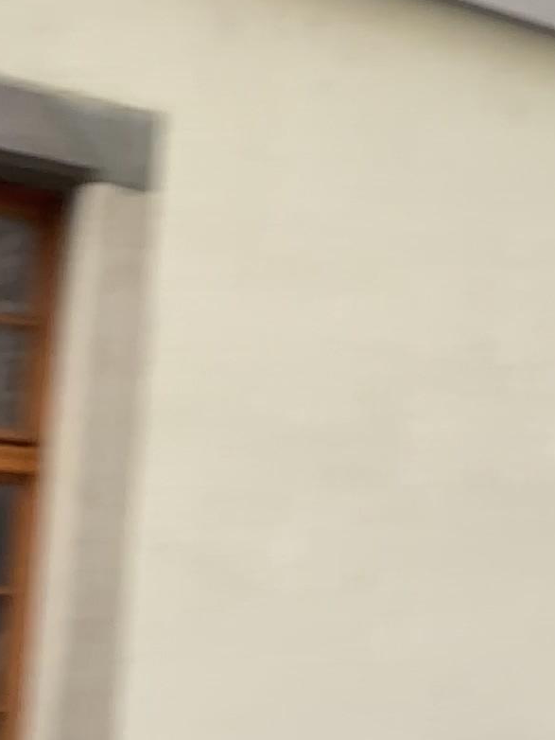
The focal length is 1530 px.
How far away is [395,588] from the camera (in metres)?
4.63

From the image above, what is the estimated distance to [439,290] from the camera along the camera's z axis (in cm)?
485

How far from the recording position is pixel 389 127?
4874 mm

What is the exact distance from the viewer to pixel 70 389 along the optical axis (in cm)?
425

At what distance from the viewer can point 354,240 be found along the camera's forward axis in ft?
15.6

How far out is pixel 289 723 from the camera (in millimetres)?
4408

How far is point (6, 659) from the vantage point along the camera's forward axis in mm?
4210

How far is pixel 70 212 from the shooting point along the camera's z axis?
4.41 m

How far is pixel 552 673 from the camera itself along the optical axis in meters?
4.83

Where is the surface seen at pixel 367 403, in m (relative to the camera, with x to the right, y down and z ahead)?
(0.28, 0.10, 4.68)
